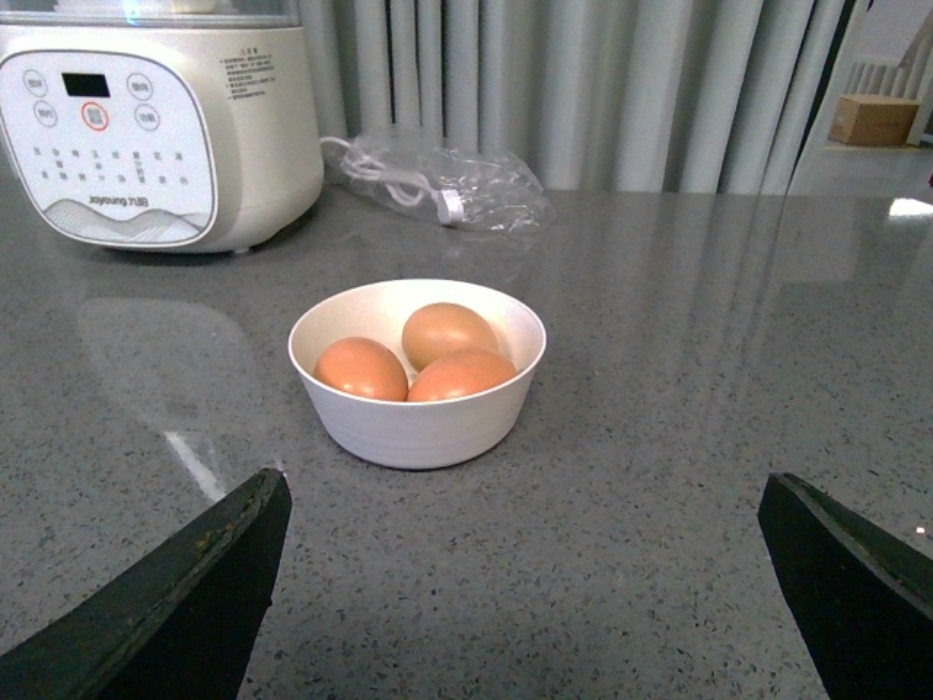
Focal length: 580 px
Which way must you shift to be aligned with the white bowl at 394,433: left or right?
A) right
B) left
B)
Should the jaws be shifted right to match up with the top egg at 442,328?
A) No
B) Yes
A)
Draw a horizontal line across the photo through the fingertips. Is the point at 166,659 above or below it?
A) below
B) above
A)
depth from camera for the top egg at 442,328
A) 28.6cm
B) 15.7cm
A)
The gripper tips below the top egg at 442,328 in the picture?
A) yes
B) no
A)
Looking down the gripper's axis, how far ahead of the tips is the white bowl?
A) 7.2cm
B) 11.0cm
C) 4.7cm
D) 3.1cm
B)
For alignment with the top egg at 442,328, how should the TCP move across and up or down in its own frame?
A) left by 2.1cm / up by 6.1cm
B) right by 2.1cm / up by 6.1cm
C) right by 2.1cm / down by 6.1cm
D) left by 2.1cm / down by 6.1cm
D)
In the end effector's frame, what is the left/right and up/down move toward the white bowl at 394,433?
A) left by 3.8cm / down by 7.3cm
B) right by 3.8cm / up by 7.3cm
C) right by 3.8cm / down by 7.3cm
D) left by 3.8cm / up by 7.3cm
A)
